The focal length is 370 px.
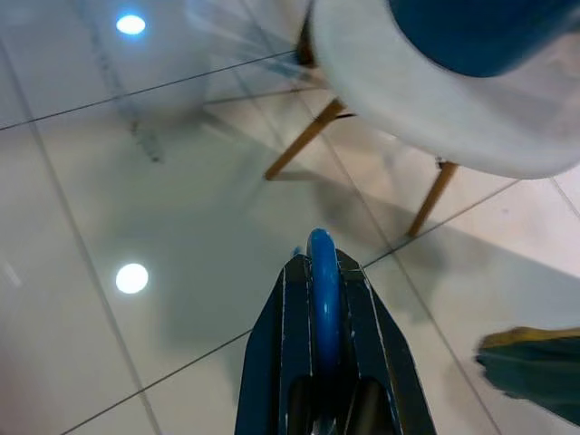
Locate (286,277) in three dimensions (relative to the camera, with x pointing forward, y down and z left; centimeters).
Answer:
(8.2, 1.4, 0.1)

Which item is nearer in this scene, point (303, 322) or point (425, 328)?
point (303, 322)

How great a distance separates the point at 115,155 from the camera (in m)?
0.80

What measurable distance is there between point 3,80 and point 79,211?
0.34m

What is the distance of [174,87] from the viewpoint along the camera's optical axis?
2.803 ft

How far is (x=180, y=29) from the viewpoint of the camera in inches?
35.52

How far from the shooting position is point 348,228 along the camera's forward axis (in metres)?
0.83

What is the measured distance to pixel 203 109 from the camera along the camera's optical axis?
0.85 metres

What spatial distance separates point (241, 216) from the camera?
80.6 cm

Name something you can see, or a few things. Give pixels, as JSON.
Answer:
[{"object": "blue hanger wire", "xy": [323, 294]}]

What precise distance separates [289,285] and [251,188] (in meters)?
0.75

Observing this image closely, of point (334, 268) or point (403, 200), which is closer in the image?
point (334, 268)

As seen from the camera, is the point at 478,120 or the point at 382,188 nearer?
the point at 478,120

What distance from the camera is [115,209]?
76.9 centimetres

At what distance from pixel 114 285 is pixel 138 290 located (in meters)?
0.04

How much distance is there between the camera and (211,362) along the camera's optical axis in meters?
0.69

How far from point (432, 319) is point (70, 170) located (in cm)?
84.1

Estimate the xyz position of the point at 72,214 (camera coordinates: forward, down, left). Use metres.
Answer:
(0.745, -0.004, 0.447)
